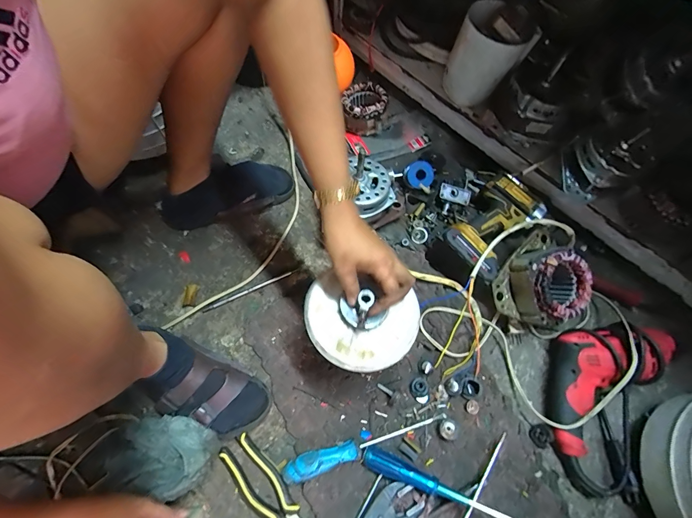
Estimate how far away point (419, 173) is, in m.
0.656
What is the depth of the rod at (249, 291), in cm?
60.3
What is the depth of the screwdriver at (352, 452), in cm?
48.7
